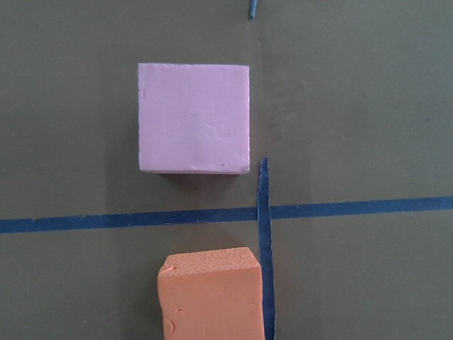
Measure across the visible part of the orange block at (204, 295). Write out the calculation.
True size ≈ 6.1 cm
Edge pixels: (158, 297), (261, 293)
Size in pixels = √((261 - 158)² + (297 - 293)²) = 103 px
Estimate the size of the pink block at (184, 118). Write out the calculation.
True size ≈ 6.7 cm
Edge pixels: (138, 118), (249, 118)
Size in pixels = 249 - 138 = 111 px
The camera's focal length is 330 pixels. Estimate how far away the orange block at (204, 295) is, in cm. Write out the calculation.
Distance from the camera = focal length · true size / size in pixels = 330 · 6.1 / 103 = 19.5 cm
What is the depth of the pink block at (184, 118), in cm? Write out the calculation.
Distance from the camera = focal length · true size / size in pixels = 330 · 6.7 / 111 = 19.9 cm
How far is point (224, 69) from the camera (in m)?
0.201
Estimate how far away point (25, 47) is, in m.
0.254
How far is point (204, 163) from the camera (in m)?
0.199
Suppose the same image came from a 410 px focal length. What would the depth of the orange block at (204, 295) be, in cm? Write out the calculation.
Distance from the camera = focal length · true size / size in pixels = 410 · 6.1 / 103 = 24.3 cm
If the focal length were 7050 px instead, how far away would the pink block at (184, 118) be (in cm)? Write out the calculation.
Distance from the camera = focal length · true size / size in pixels = 7050 · 6.7 / 111 = 425.5 cm
